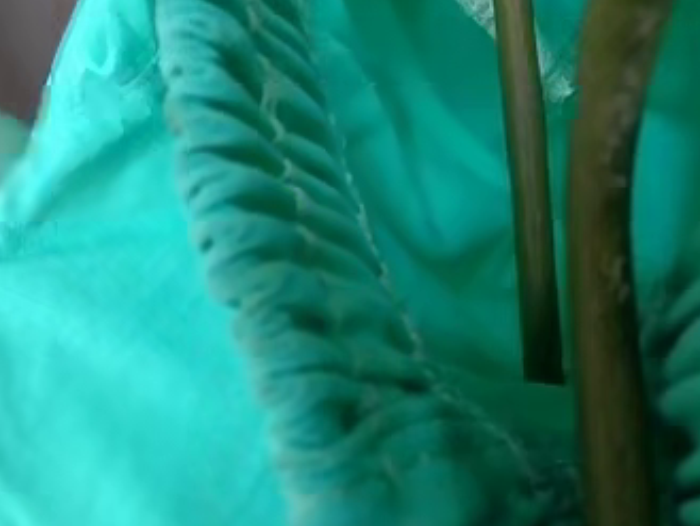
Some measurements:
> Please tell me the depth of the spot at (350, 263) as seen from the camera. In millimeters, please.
74mm
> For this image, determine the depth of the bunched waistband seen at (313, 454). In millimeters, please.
64mm
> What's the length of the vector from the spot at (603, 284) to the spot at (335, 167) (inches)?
1.1in
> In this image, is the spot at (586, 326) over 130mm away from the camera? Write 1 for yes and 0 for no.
0
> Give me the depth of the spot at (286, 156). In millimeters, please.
75mm
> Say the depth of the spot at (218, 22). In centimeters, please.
7.7cm
